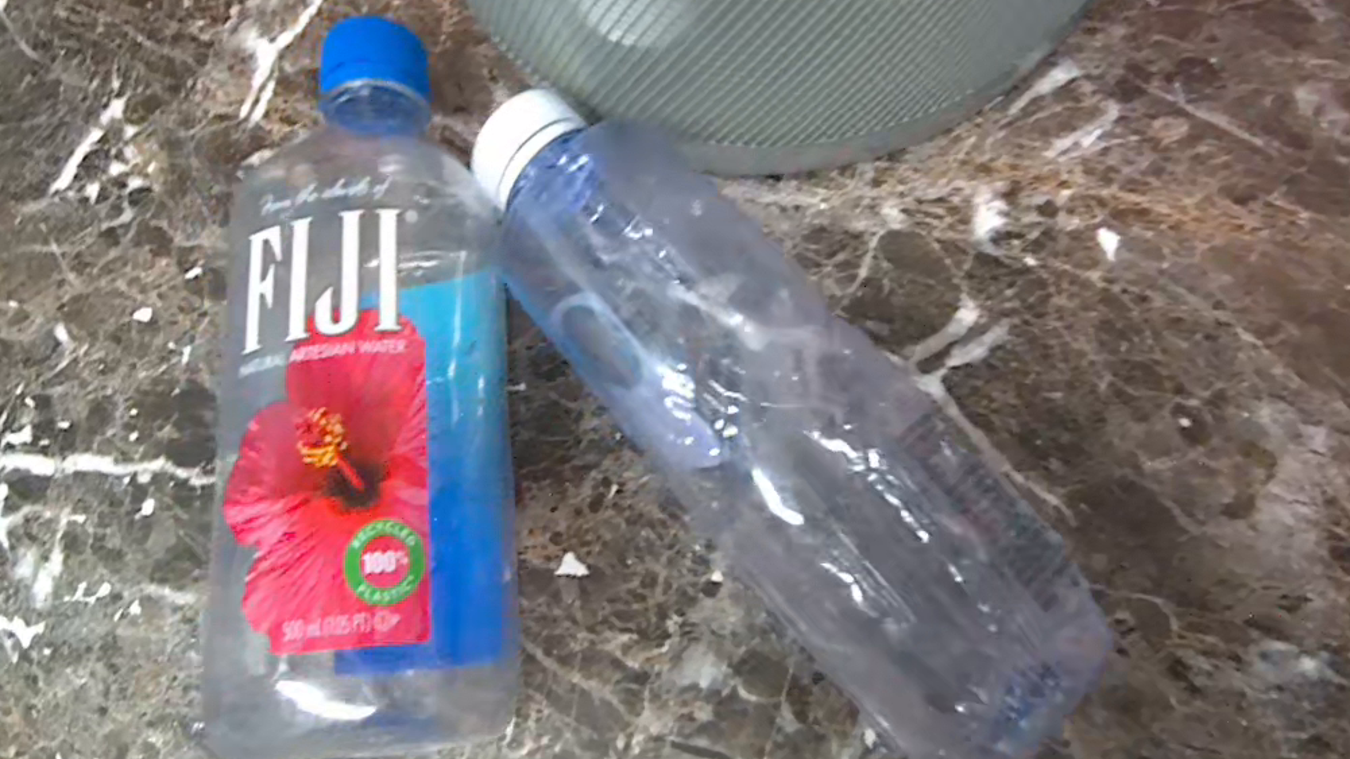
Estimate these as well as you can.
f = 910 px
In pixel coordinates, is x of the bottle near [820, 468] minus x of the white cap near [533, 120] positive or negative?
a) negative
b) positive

b

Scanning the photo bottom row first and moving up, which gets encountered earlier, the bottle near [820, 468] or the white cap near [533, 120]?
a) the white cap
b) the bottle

b

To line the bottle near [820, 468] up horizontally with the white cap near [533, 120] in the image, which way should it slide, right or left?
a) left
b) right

a

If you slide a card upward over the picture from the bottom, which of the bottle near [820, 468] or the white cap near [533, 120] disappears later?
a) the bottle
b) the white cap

b

